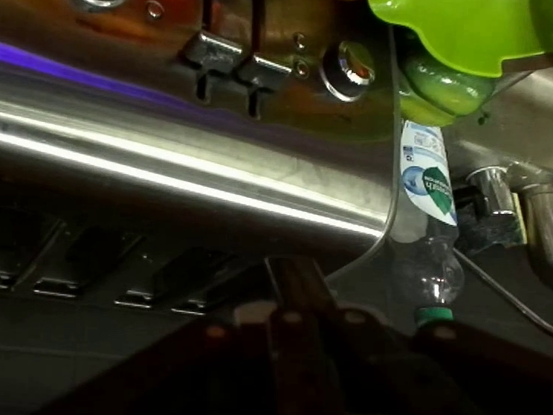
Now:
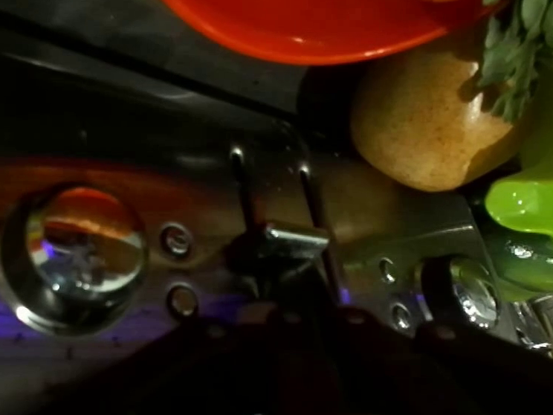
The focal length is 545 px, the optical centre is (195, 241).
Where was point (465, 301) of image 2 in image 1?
[346, 66]
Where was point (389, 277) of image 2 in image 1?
[300, 46]
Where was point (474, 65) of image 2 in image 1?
out of view
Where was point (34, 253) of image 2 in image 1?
out of view
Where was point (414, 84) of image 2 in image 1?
out of view
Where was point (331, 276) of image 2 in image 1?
[254, 31]
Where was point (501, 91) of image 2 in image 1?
out of view
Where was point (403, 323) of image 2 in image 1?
[301, 73]
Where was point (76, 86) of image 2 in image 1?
out of view
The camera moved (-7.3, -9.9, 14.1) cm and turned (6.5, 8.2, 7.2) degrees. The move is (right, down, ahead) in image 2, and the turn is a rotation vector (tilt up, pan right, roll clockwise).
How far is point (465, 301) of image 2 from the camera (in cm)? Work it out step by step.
Same point in image 1: (346, 66)
Lens distortion: small
With the camera's turn undone = (346, 66) rotated by (-6.5, -8.2, -7.2) degrees = (244, 124)
Disparity in x = 244 - 465 = -221 px
Pixels from centre = 244 - 195 = 49 px
Depth = (focal length · move right - pixels from centre · move ahead) / disparity = (545 · (-7.3) - 49 · 14.1) / (-221) = (-3978.5 - 690.9) / (-221) = -4669.4 / (-221) = 21.1 cm
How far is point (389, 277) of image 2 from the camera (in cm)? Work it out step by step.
Same point in image 1: (300, 46)
Lens distortion: small
With the camera's turn undone = (300, 46) rotated by (-6.5, -8.2, -7.2) degrees = (199, 109)
Disparity in x = 199 - 389 = -190 px
Pixels from centre = 199 - 195 = 4 px
Depth = (focal length · move right - pixels from centre · move ahead) / disparity = (545 · (-7.3) - 4 · 14.1) / (-190) = (-3978.5 - 56.4) / (-190) = -4034.9 / (-190) = 21.2 cm
